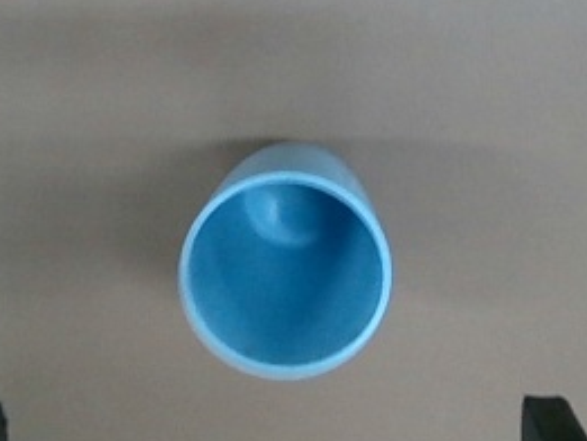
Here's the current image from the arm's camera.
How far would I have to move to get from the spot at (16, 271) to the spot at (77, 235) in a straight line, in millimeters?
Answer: That's roughly 36 mm.
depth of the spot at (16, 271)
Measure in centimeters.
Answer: 43.1 cm or so.
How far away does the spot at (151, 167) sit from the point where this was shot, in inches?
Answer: It's roughly 16.2 in from the lens.
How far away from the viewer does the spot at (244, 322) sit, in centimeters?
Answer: 35.5 cm or so.
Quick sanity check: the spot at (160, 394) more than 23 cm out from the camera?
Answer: yes
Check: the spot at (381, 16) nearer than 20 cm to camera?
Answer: no
